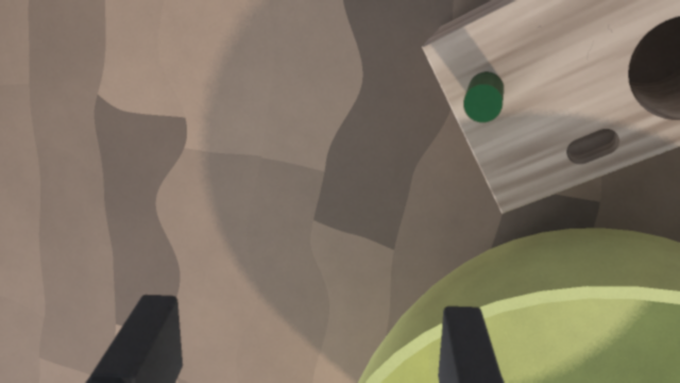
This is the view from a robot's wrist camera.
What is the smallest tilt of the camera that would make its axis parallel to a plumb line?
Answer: 25°
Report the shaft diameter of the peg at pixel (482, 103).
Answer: 1.3 cm
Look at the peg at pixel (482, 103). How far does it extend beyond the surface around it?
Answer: 2.4 cm
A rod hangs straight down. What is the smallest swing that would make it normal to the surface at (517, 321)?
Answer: 0°
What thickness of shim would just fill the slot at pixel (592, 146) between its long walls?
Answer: 1.0 cm
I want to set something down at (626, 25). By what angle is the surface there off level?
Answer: 0°
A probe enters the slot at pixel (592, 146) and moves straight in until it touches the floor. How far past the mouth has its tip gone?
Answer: 1.2 cm
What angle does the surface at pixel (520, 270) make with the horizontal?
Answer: 85°
